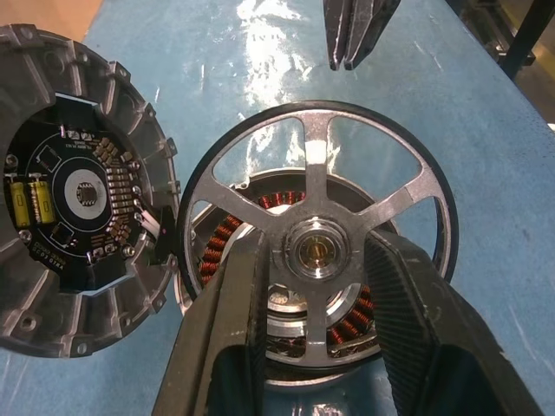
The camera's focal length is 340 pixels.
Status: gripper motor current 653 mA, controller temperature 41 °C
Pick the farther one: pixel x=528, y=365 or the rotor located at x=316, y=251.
The more distant is pixel x=528, y=365.
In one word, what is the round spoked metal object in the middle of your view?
Rotor
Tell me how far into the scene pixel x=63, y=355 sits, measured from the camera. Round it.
Its depth is about 0.09 m.
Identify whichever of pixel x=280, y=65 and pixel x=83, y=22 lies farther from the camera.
Pixel x=83, y=22.
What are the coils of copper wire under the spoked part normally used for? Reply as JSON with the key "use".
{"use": "creating a magnetic field when current flows through them"}
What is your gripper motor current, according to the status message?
653 mA
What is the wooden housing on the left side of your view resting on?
The housing isn't wooden; it's grey and rests on a blue surface.
